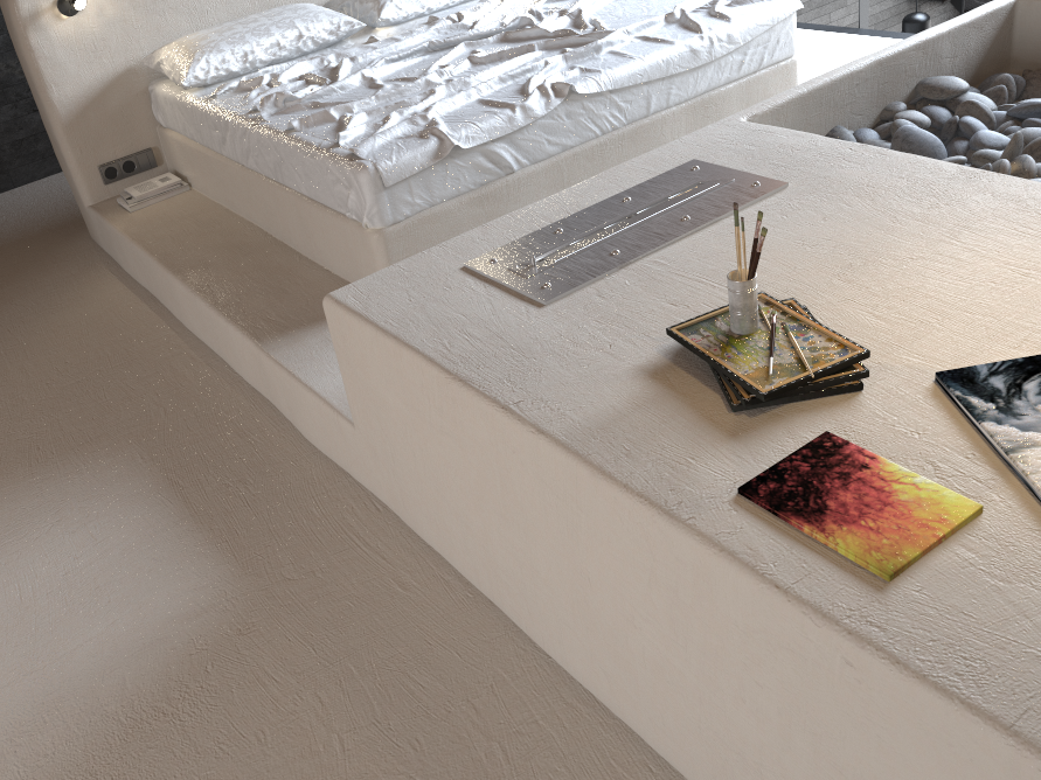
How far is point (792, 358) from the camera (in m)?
1.750
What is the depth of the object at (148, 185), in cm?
437.1
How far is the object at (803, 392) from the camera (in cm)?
176.3
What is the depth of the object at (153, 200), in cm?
437.7
